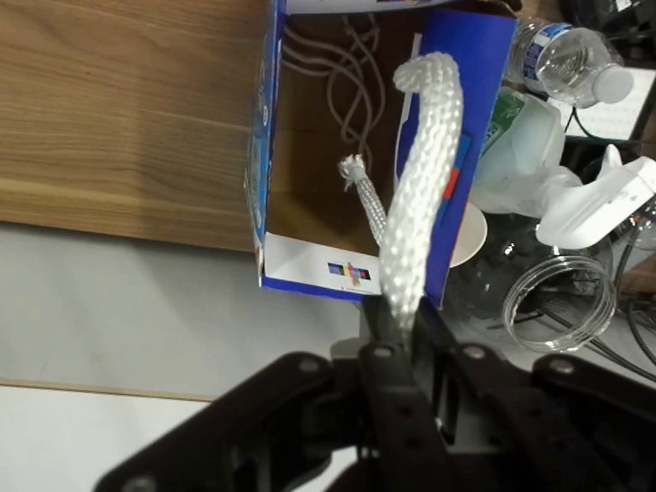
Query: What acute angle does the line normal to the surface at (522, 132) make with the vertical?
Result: 52°.
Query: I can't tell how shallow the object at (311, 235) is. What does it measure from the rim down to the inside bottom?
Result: 9.0 in.
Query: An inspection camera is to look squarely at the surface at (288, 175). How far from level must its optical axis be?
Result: 87°.
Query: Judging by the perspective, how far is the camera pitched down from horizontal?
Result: 61°.
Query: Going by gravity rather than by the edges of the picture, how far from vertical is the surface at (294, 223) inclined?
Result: 1°.
